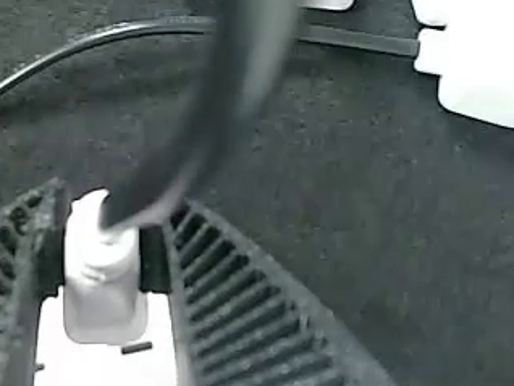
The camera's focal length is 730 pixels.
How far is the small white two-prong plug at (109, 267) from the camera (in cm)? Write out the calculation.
Actual size ≈ 1.2 cm
Opposite edges: (63, 272), (140, 264)
Apparent size = √((140 - 63)² + (272 - 264)²) = 77 px
Distance from the camera = focal length · actual size / apparent size = 730 · 1.2 / 77 = 11.4 cm
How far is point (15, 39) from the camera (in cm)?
20.2
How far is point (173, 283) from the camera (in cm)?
10.6
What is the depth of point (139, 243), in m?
0.121
